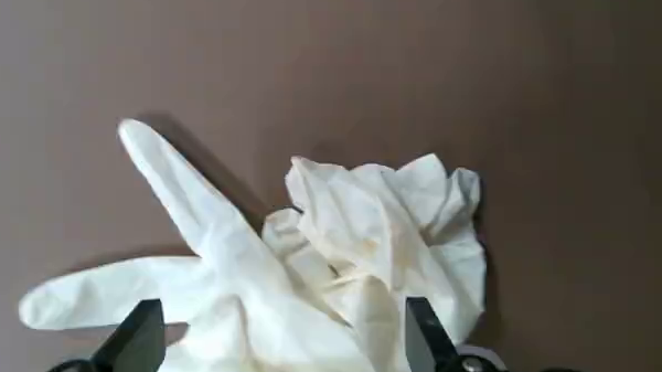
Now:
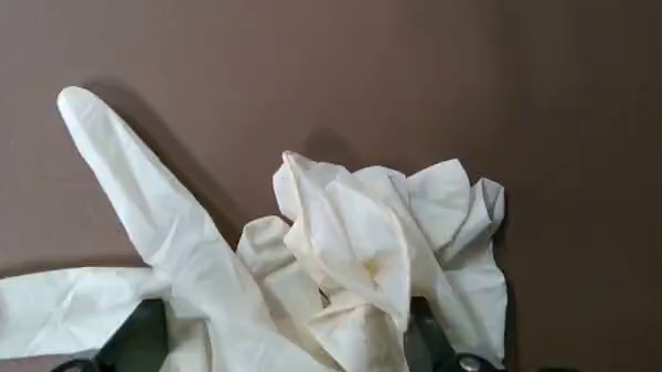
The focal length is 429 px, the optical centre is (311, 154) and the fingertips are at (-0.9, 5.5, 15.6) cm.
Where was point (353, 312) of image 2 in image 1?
[356, 281]
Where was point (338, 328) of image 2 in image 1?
[345, 294]
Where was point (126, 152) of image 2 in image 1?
[173, 168]
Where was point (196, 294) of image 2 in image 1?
[233, 273]
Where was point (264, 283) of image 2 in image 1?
[286, 261]
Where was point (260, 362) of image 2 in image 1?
[285, 324]
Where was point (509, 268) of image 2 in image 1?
[487, 241]
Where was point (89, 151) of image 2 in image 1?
[145, 168]
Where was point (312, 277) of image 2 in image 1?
[323, 255]
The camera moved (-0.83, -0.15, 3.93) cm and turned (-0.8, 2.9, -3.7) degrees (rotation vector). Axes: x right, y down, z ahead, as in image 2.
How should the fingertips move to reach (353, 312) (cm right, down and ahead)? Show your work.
Match in image 1: (356, 281)
Lens distortion: small
Without the rotation = (356, 281) rotated by (0.8, -2.9, 3.7) degrees = (326, 276)
Shift in y = 276 − 312 = -36 px
Pixels from centre = 276 − 154 = 122 px
Depth = (focal length × move down − pixels from centre × move ahead) ÷ shift = (429 × (-0.15) − 122 × 3.93) ÷ (-36) = (-64.35 − 479.46) ÷ (-36) = -543.81 ÷ (-36) = 15.1 cm
Right of the camera = (x − centre x) × depth ÷ focal length = (353 − 311) × 15.1 ÷ 429 = 1.5 cm
Down from the camera = (y − centre y) × depth ÷ focal length = (312 − 154) × 15.1 ÷ 429 = 5.6 cm
From the fingertips = (right, down, depth) − fingertips = (1.5, 5.6, 15.1) − (-0.9, 5.5, 15.6) = (2.4, 0.1, -0.5) cm
Between the fingers? maybe
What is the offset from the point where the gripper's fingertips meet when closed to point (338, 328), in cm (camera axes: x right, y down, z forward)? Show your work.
Match in image 1: (345, 294)
Lens distortion: small
Without the rotation = (345, 294) rotated by (0.8, -2.9, 3.7) degrees = (314, 288)
Shift in y = 288 − 328 = -40 px
Pixels from centre = 288 − 154 = 134 px
Depth = (focal length × move down − pixels from centre × move ahead) ÷ shift = (429 × (-0.15) − 134 × 3.93) ÷ (-40) = (-64.35 − 526.62) ÷ (-40) = -590.97 ÷ (-40) = 14.8 cm
Right of the camera = (x − centre x) × depth ÷ focal length = (338 − 311) × 14.8 ÷ 429 = 0.9 cm
Down from the camera = (y − centre y) × depth ÷ focal length = (328 − 154) × 14.8 ÷ 429 = 6.0 cm
From the fingertips = (right, down, depth) − fingertips = (0.9, 6.0, 14.8) − (-0.9, 5.5, 15.6) = (1.8, 0.5, -0.8) cm
Between the fingers? yes
